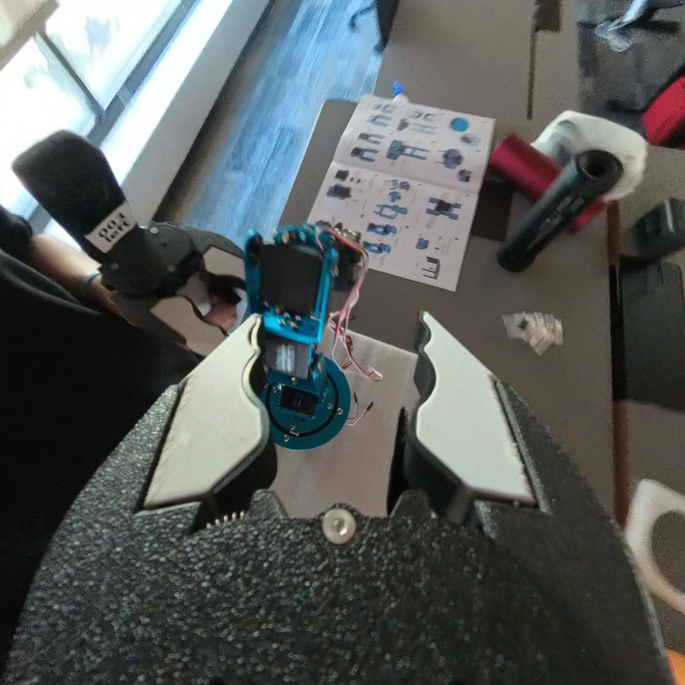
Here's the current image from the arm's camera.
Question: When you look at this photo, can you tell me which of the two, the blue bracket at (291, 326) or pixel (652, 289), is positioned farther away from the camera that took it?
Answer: Pixel (652, 289).

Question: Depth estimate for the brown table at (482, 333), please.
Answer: 45.8 cm.

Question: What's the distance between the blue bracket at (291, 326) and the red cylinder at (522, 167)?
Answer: 54.4 cm.

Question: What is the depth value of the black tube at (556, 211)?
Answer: 37.2 cm.

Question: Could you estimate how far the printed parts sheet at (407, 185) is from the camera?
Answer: 54.3 cm.

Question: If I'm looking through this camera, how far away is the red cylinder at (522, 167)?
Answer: 50.2 cm.

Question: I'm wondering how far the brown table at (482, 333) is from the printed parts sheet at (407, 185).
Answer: 31.1 cm.

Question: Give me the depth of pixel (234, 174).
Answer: 196.4 cm.

